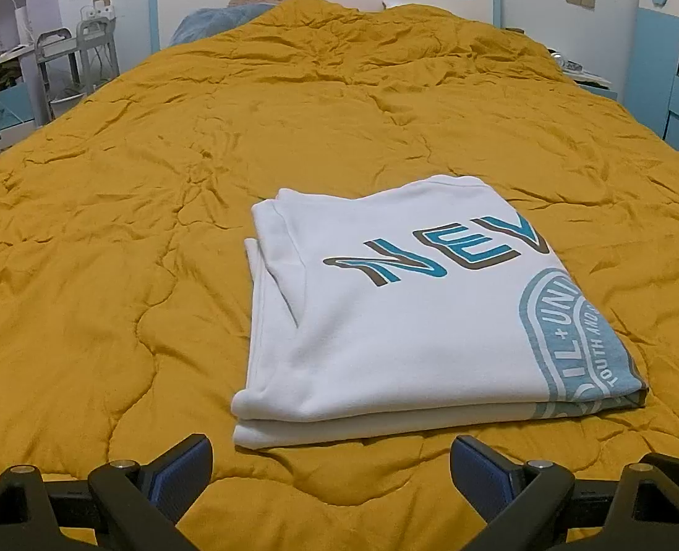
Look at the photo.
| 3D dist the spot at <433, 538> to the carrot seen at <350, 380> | Not in the image |
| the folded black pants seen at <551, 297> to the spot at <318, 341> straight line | Folded black pants not found |
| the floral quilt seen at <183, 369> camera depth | Not found |
| white T-shirt (x, y) | <409, 315> |
| camera depth of the spot at <460, 99> | 89.7 cm |
| the mustard quilt seen at <143, 179> to the spot at <565, 267> dist | 51.6 cm |
